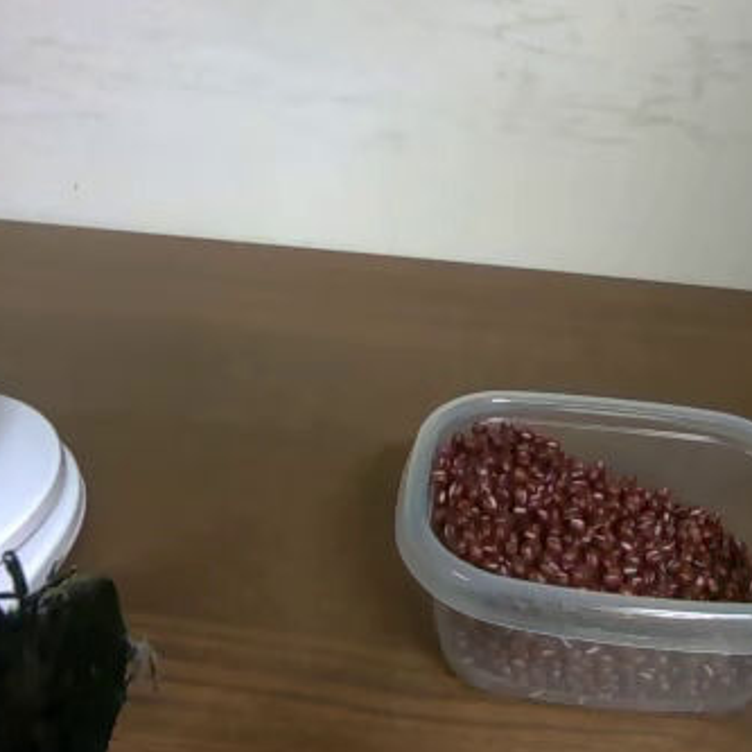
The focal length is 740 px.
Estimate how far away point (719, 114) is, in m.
0.566
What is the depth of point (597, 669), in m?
0.251
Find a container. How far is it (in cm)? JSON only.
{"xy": [554, 644], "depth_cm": 24.4}
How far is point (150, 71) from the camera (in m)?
0.564
